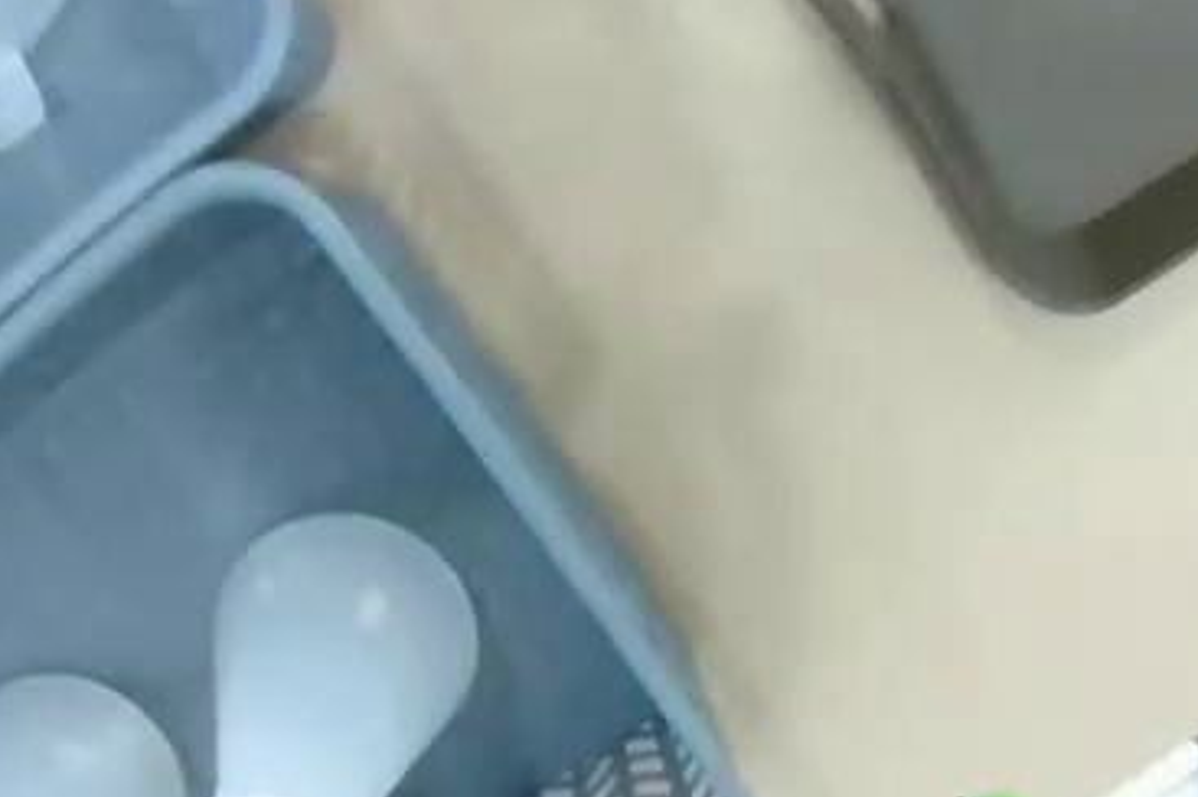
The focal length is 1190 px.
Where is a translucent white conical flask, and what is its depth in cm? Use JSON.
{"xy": [347, 641], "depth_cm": 31.5}
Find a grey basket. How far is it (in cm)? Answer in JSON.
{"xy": [243, 364], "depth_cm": 35.4}
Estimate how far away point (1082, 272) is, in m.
0.32
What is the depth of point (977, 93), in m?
0.32
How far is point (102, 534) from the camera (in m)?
0.38
